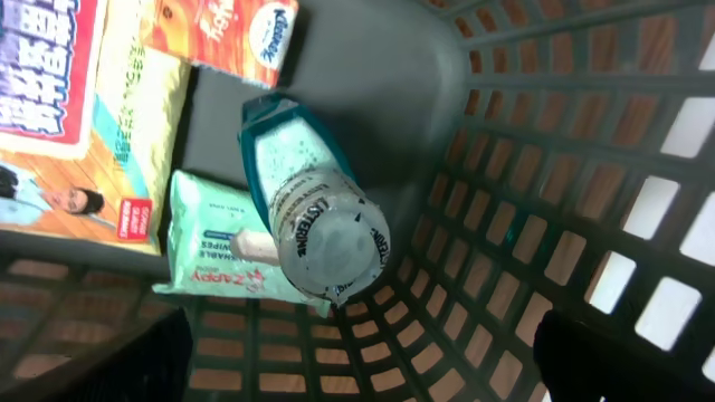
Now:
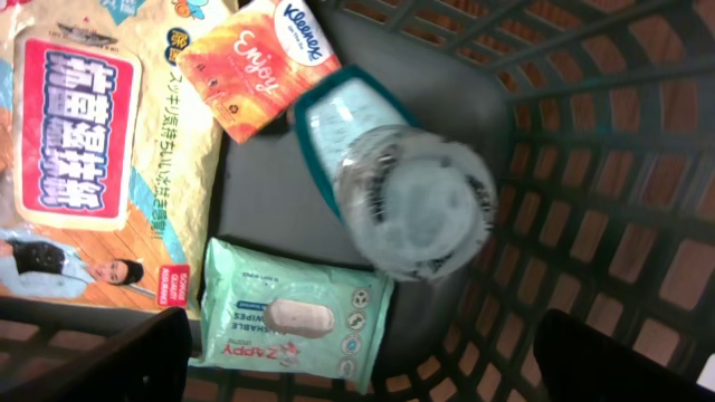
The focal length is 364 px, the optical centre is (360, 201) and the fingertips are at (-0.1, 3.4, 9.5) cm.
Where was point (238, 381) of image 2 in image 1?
[207, 306]
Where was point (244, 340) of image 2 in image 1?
[211, 266]
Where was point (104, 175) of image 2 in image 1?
[65, 100]
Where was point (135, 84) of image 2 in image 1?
[101, 7]
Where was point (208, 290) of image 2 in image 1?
[174, 221]
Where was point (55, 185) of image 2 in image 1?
[9, 105]
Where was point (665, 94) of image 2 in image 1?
[592, 40]
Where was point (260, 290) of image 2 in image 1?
[227, 221]
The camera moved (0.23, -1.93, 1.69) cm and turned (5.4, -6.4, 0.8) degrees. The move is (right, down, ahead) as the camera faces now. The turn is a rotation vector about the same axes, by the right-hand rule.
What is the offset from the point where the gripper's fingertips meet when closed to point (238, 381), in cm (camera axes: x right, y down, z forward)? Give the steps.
Match in image 1: (207, 306)
Lens distortion: small
With the camera's turn undone = (207, 306) rotated by (-5.4, 6.4, -0.8) degrees = (251, 341)
Parallax in y = 341 - 381 = -40 px
Pixels from centre = 341 - 201 = 140 px
Depth = (focal length * move down - pixels from centre * move ahead) / parallax = (364 * (-1.93) - 140 * 1.69) / (-40) = (-702.52 - 236.6) / (-40) = -939.12 / (-40) = 23.5 cm
Right of the camera = (x - centre x) * depth / focal length = (238 - 360) * 23.5 / 364 = -7.9 cm
Down from the camera = (y - centre y) * depth / focal length = (381 - 201) * 23.5 / 364 = 11.6 cm
From the fingertips = (right, down, depth) - fingertips = (-7.9, 11.6, 23.5) - (-0.1, 3.4, 9.5) = (-7.8, 8.2, 14.0) cm
Between the fingers? no
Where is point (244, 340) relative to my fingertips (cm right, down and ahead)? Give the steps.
Match in image 1: (211, 266)
Lens distortion: small
With the camera's turn undone = (211, 266) rotated by (-5.4, 6.4, -0.8) degrees = (255, 301)
Parallax in y = 301 - 340 = -39 px
Pixels from centre = 301 - 201 = 100 px
Depth = (focal length * move down - pixels from centre * move ahead) / parallax = (364 * (-1.93) - 100 * 1.69) / (-39) = (-702.52 - 169) / (-39) = -871.52 / (-39) = 22.3 cm
Right of the camera = (x - centre x) * depth / focal length = (244 - 360) * 22.3 / 364 = -7.1 cm
Down from the camera = (y - centre y) * depth / focal length = (340 - 201) * 22.3 / 364 = 8.5 cm
From the fingertips = (right, down, depth) - fingertips = (-7.1, 8.5, 22.3) - (-0.1, 3.4, 9.5) = (-7.0, 5.1, 12.8) cm
Between the fingers? no
